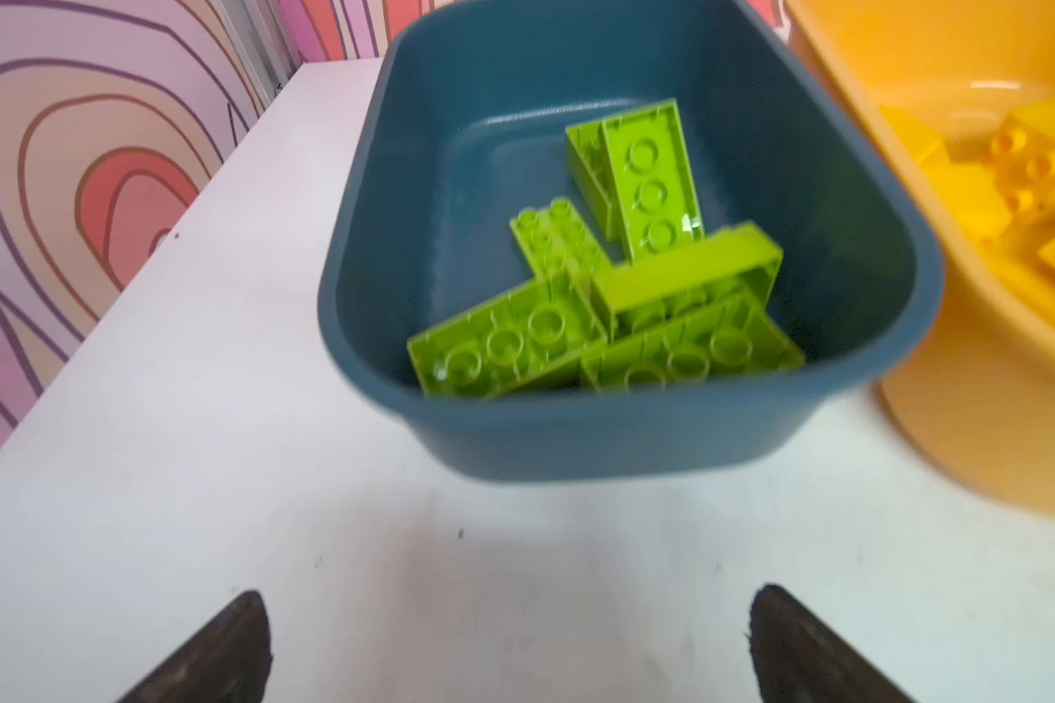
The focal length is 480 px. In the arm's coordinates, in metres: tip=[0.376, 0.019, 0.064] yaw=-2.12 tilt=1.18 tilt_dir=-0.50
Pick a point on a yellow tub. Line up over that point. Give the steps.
Yellow tub: at (974, 448)
Going straight down, the gripper lands at: (522, 676)
Offset right in the image ≈ 0.129 m
Offset up in the image ≈ 0.044 m
Image right, in the arm's axes = (cos(yaw), sin(yaw)) = (cos(-2.12), sin(-2.12)) = (-0.522, -0.853)
Image up, in the arm's axes = (-sin(yaw), cos(yaw)) = (0.853, -0.522)
Move = offset right · image right + offset up · image up = 0.129 · (-0.522, -0.853) + 0.044 · (0.853, -0.522) = (-0.030, -0.133) m
Goal = tip + move = (0.376, 0.019) + (-0.030, -0.133) = (0.346, -0.114) m
Length of the move = √((-0.030)² + (-0.133)²) = 0.136 m
Lined up already (within 0.02 m)? 0.136 ≥ 0.02, so no
